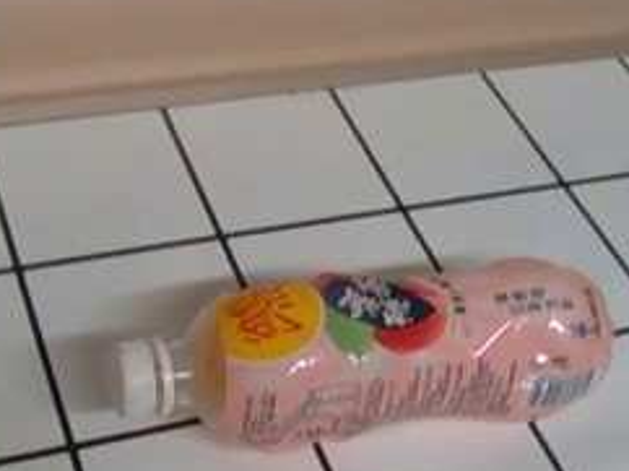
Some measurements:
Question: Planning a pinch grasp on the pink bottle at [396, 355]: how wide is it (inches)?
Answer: roughly 2.5in

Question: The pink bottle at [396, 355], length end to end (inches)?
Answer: About 8.1in, I think.

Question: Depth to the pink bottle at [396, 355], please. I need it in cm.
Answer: Roughly 39.6cm.

